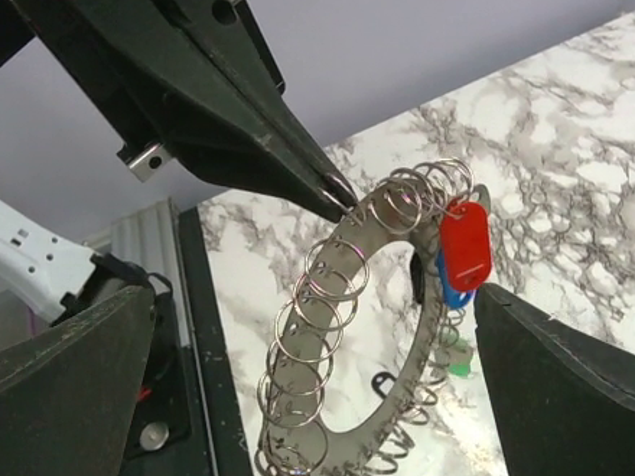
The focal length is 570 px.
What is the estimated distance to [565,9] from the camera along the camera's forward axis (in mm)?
824

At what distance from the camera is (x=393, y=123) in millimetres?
802

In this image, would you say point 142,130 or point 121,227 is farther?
point 121,227

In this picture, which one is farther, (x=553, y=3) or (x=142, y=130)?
(x=553, y=3)

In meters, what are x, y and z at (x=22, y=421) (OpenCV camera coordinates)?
(-0.046, 0.028, 0.089)

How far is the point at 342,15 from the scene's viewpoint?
0.732m

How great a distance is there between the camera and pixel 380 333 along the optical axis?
565 millimetres

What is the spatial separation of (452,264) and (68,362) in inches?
5.47

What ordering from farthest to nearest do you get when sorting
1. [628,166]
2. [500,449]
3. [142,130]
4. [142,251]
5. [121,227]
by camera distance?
1. [121,227]
2. [142,251]
3. [628,166]
4. [500,449]
5. [142,130]

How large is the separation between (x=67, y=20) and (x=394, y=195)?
4.96 inches

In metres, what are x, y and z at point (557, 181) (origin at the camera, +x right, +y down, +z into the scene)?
(0.271, -0.064, 0.629)

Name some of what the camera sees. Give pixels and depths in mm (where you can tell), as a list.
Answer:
- keyring (344, 352)
- red tag (466, 244): 201 mm

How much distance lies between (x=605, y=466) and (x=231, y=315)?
0.587 meters

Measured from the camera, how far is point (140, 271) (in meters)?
0.556

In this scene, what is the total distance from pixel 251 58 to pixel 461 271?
10.7 cm

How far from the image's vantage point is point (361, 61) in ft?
2.566

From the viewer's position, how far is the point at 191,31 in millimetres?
192

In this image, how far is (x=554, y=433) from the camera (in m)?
0.095
